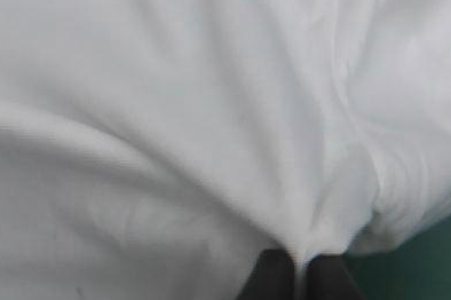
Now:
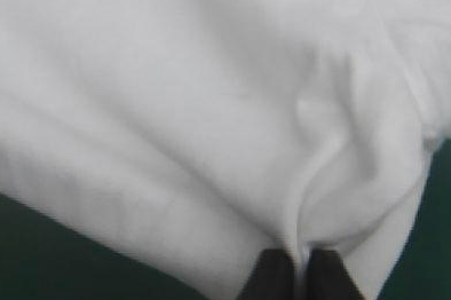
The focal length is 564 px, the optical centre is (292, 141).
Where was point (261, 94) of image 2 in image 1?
out of view
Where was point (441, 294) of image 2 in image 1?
out of view
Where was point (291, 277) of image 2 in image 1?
on the gripper
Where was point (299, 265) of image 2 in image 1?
on the gripper
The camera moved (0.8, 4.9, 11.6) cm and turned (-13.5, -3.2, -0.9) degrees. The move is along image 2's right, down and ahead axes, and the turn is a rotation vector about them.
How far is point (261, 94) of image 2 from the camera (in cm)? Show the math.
In image 1: out of view, so can't triangulate
Depth ≈ 15.8 cm
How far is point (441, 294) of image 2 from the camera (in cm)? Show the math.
In image 1: out of view, so can't triangulate
Depth ≈ 19.1 cm
